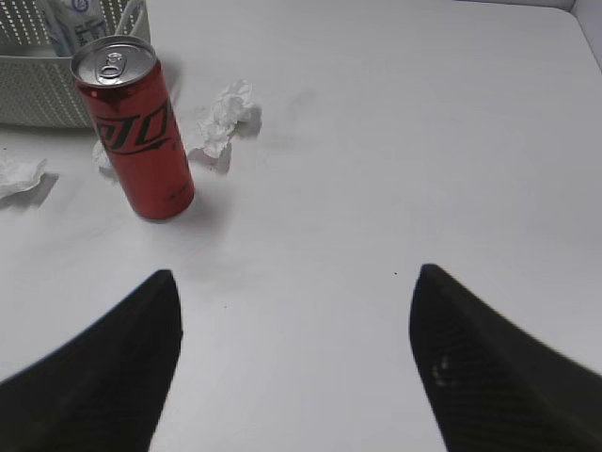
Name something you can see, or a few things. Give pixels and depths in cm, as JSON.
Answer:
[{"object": "basket", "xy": [38, 89], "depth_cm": 39.7}]

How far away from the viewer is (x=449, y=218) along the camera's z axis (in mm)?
390

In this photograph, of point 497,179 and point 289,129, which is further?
point 289,129

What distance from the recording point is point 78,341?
0.279 ft

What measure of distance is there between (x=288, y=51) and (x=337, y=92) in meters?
0.092

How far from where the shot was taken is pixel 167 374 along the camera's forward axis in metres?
0.110

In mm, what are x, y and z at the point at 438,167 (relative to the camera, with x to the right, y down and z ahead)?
(125, -39, 427)

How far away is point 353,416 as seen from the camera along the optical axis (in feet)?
0.960

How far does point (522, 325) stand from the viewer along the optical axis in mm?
332

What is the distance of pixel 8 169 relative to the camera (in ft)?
1.336

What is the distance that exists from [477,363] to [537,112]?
0.462 meters

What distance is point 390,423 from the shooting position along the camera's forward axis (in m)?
0.290

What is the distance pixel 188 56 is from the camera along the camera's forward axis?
52.9 centimetres

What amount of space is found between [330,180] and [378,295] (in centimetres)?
11.9

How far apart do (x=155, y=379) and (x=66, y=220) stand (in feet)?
1.076

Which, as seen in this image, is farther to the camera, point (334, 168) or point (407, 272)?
point (334, 168)

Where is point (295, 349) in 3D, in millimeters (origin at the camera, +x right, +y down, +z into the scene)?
(-5, 97, 319)

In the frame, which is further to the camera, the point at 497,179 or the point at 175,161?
the point at 497,179
